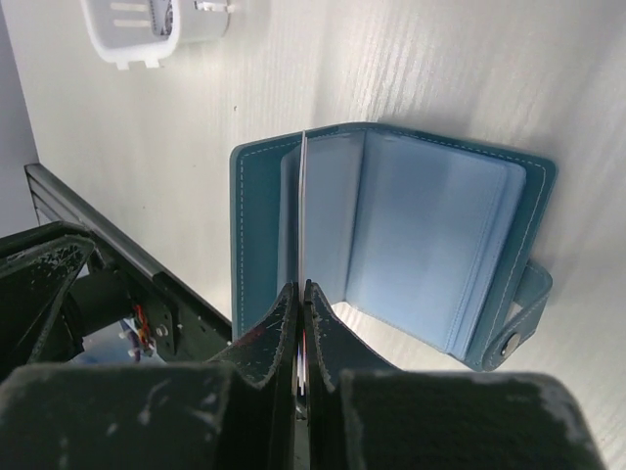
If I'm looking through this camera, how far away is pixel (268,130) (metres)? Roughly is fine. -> about 0.23 meters
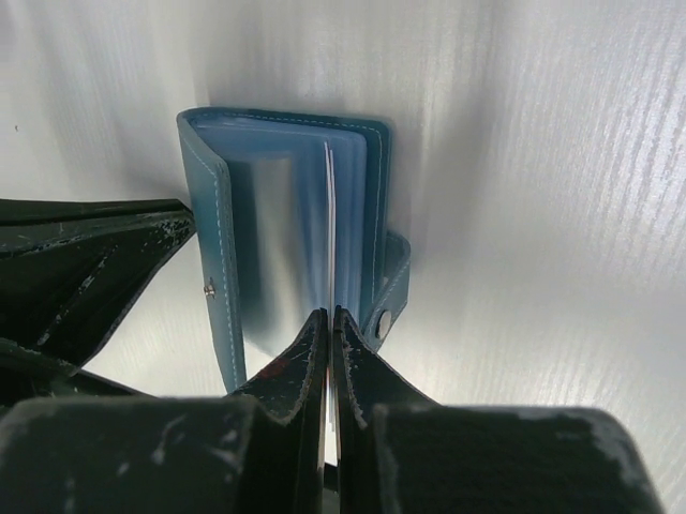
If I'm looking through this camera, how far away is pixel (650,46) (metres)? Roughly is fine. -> about 0.11 meters
